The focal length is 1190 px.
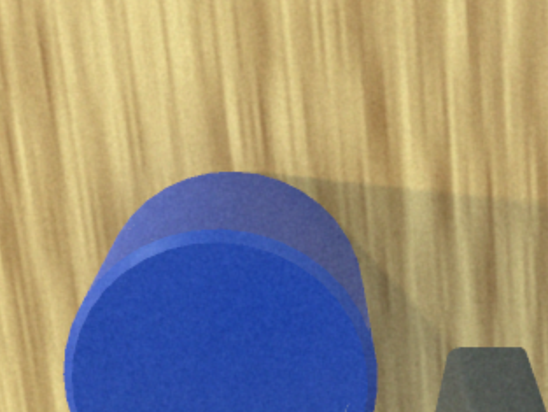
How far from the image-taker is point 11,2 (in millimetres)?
191

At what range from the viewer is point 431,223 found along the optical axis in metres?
0.199

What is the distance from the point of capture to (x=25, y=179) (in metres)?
0.198

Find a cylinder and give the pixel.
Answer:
[224,351]

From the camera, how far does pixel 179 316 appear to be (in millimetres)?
163

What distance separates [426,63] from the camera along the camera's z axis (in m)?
0.193

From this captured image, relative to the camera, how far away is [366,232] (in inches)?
7.86

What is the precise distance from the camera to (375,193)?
19.8cm
